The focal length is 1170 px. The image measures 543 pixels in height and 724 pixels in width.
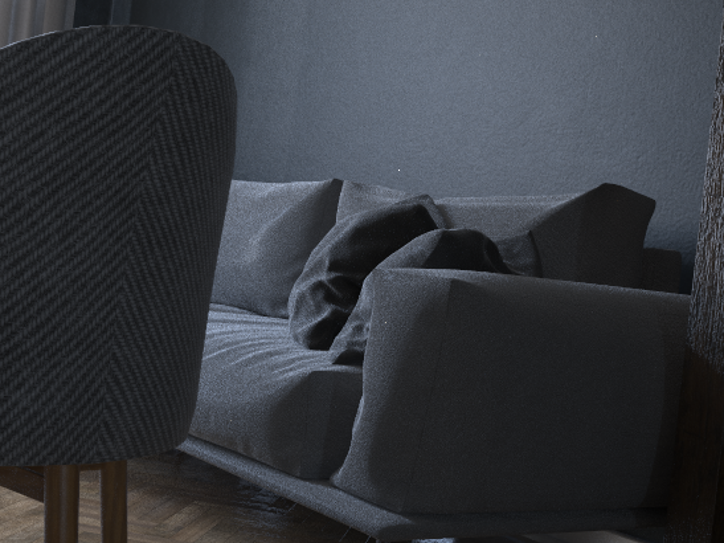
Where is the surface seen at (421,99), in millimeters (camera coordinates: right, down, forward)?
(162, -471, 3232)

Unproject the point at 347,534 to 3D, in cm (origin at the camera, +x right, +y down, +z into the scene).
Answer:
(-3, 57, 256)

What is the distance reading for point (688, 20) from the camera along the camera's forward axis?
8.31 ft

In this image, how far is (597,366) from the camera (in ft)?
6.22

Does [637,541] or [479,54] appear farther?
[479,54]

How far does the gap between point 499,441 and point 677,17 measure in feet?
3.93

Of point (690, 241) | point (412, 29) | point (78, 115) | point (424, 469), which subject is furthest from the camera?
point (412, 29)

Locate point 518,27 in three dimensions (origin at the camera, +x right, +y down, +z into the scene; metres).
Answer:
(0.39, -0.61, 2.95)

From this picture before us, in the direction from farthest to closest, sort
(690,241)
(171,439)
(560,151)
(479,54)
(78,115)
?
(479,54), (560,151), (690,241), (171,439), (78,115)

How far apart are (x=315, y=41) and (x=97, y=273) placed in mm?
2604

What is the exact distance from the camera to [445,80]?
3.16 m

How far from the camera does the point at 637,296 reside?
81.7 inches

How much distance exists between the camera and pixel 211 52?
122 centimetres

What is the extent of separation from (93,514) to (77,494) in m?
1.24

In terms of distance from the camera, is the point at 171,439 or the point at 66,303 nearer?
the point at 66,303

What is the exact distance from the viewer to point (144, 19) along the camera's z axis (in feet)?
15.5

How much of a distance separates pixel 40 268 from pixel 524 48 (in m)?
2.00

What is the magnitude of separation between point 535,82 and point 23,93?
195 cm

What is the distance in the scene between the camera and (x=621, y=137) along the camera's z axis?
2.65 meters

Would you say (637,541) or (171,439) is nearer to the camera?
(171,439)

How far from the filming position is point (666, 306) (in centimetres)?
209

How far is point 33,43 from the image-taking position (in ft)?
3.61

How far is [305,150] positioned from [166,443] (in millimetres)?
2414
